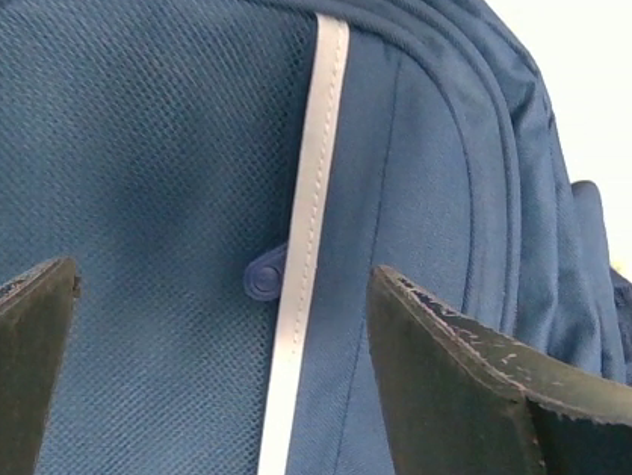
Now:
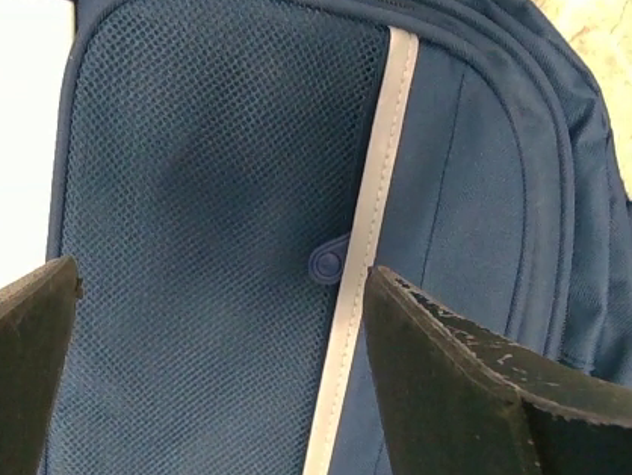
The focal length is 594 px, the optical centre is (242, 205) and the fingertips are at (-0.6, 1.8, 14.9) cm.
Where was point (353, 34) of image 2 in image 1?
[276, 23]
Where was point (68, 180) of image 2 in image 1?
out of view
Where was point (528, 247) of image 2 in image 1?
[476, 243]
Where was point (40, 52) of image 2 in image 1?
out of view
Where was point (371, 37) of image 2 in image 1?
[296, 26]
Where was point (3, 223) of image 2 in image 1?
out of view
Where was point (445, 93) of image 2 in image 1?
[381, 83]
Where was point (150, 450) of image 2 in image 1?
out of view
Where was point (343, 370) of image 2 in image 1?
[291, 389]
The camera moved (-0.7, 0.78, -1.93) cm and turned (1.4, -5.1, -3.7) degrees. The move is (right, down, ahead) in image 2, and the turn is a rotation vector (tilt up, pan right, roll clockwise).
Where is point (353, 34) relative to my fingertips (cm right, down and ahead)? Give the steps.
In image 1: (276, 23)
Lens distortion: small
Without the rotation = (276, 23) rotated by (-1.4, 5.1, 3.7) degrees = (340, 41)
Shift in x = 340 - 353 = -13 px
Pixels from centre = 340 - 242 = 98 px
Depth = (focal length * move right - pixels from centre * move ahead) / shift = (594 * (-0.7) - 98 * (-1.93)) / (-13) = (-415.8 - (-189.14)) / (-13) = -226.66 / (-13) = 17.4 cm
Right of the camera = (x - centre x) * depth / focal length = (353 - 242) * 17.4 / 594 = 3.3 cm
Down from the camera = (y - centre y) * depth / focal length = (34 - 205) * 17.4 / 594 = -5.0 cm
Offset = (right, down, depth) - fingertips = (3.3, -5.0, 17.4) - (-0.6, 1.8, 14.9) = (3.9, -6.8, 2.5) cm
Would closing now pinch that exact spot? no
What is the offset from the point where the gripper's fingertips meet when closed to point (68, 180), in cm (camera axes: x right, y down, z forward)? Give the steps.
In image 1: out of view, so can't triangulate
Estimated depth ≈ 19.0 cm
Right of the camera = (x - centre x) * depth / focal length = (68 - 242) * 19.0 / 594 = -5.6 cm
Down from the camera = (y - centre y) * depth / focal length = (180 - 205) * 19.0 / 594 = -0.8 cm
Offset = (right, down, depth) - fingertips = (-5.6, -0.8, 19.0) - (-0.6, 1.8, 14.9) = (-5.0, -2.6, 4.1) cm
Would closing now pinch that exact spot? no
